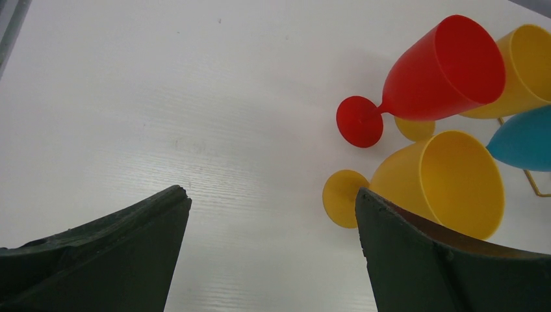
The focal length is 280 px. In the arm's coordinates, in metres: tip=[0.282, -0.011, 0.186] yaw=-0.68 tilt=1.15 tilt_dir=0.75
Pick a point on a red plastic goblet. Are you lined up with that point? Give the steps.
Red plastic goblet: pixel (444, 80)
Going straight down, the gripper lands at: (230, 209)
Offset right in the image ≈ 0.147 m
Offset up in the image ≈ 0.096 m
Image right, in the arm's axes = (cos(yaw), sin(yaw)) = (cos(-0.68), sin(-0.68)) = (0.778, -0.629)
Image up, in the arm's axes = (-sin(yaw), cos(yaw)) = (0.629, 0.778)
Move = offset right × image right + offset up × image up = 0.147 × (0.778, -0.629) + 0.096 × (0.629, 0.778) = (0.175, -0.018) m
Goal = tip + move = (0.282, -0.011) + (0.175, -0.018) = (0.457, -0.029) m
Length of the move = √(0.175² + (-0.018)²) = 0.176 m
Lined up (within 0.02 m)? 0.176 ≥ 0.02, so no
